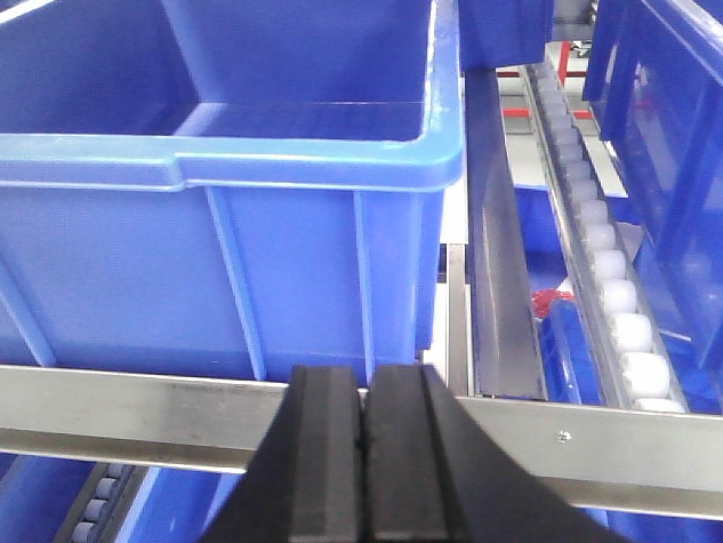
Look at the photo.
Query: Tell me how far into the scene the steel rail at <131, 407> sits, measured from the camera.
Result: 35.6 centimetres
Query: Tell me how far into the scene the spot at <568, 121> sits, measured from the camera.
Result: 63.3 centimetres
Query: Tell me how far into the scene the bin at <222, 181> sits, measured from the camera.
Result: 24.3 centimetres
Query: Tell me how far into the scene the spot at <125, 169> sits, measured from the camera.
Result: 23.6 centimetres
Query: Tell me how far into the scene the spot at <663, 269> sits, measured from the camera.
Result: 41.5 centimetres
